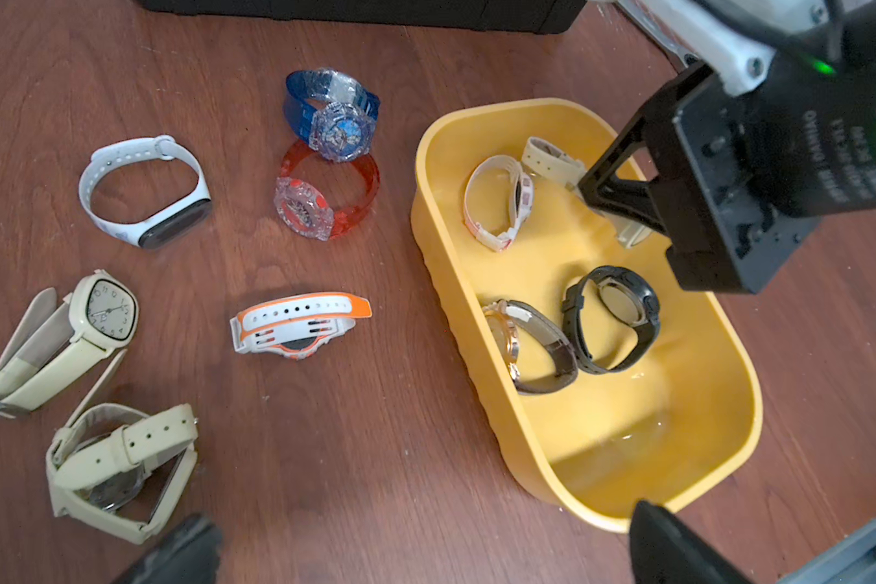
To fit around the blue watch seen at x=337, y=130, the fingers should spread 6.0 centimeters.
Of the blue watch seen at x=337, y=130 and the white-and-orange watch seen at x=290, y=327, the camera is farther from the blue watch.
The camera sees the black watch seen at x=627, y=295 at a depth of 30.2 centimeters.
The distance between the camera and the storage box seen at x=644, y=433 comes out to 29.2 centimeters.
